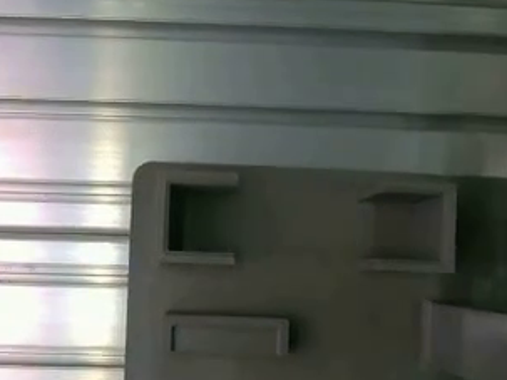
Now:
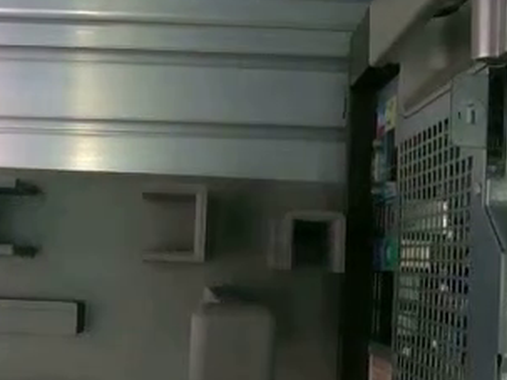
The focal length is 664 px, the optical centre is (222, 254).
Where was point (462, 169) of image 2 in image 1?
out of view
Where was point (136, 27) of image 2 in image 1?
[339, 4]
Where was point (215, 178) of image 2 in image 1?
[431, 176]
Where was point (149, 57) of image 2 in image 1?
[355, 38]
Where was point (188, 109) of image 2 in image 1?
[399, 97]
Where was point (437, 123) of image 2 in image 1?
out of view
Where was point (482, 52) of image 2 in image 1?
out of view
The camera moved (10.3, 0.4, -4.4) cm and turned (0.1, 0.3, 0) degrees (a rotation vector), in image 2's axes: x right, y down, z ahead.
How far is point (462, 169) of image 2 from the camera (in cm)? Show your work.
In image 1: out of view, so can't triangulate
Depth by eye ≈ 23.7 cm
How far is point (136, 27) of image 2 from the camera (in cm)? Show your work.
In image 1: (339, 4)
Lens distortion: small
With the camera's turn undone = (339, 4) rotated by (-0.1, -0.3, 0) degrees = (335, 6)
Parallax in x = 335 - 136 = 199 px
Pixels from centre = 335 - 222 = 113 px
Depth = (focal length · move right - pixels from centre · move ahead) / parallax = (664 · 10.3 - 113 · (-4.4)) / 199 = (6839.2 - (-497.2)) / 199 = 7336.4 / 199 = 36.9 cm
